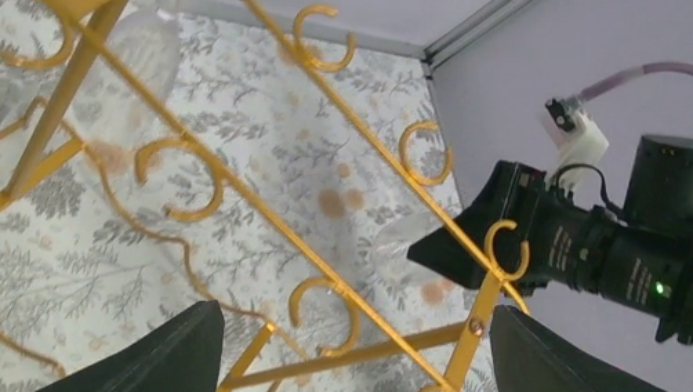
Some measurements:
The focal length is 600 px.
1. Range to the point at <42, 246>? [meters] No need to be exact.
0.50 m
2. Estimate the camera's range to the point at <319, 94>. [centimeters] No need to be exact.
77 cm
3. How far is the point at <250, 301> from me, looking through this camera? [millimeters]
604 mm
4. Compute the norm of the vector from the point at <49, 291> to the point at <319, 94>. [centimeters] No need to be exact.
41 cm
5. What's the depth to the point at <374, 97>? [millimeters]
842 mm
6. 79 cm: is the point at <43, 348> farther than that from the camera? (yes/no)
no
